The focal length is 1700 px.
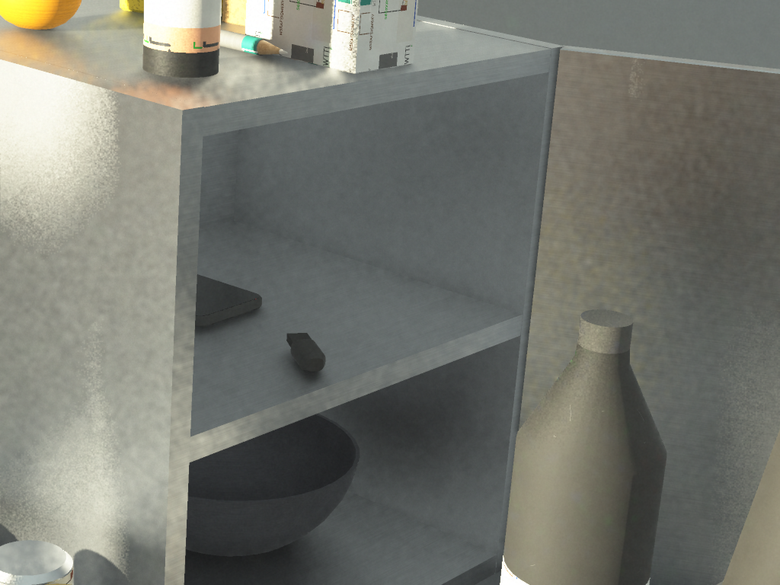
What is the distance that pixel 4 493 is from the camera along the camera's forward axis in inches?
43.41

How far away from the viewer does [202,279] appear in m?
1.253

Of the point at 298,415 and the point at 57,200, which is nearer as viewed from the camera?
the point at 57,200

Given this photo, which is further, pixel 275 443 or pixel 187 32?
pixel 275 443

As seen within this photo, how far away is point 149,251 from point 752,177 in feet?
1.515

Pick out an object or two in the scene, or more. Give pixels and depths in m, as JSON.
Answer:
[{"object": "bottle", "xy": [587, 471], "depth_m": 0.952}]

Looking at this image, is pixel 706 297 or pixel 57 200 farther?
pixel 706 297

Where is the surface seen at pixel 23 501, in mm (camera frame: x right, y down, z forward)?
(-235, 134, 1091)

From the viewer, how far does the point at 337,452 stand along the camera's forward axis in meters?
1.350

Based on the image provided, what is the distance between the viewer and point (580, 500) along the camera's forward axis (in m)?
0.957

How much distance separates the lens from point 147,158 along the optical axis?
0.951 m

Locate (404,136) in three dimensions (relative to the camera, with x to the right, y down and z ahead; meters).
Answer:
(0.011, -0.119, 1.296)

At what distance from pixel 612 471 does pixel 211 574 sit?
412 mm

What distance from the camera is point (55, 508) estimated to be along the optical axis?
42.16 inches

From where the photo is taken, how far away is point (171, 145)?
36.86 inches

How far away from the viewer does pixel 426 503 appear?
1357 mm

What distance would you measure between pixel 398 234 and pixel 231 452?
23.4cm

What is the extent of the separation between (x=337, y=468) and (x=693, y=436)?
0.916 ft
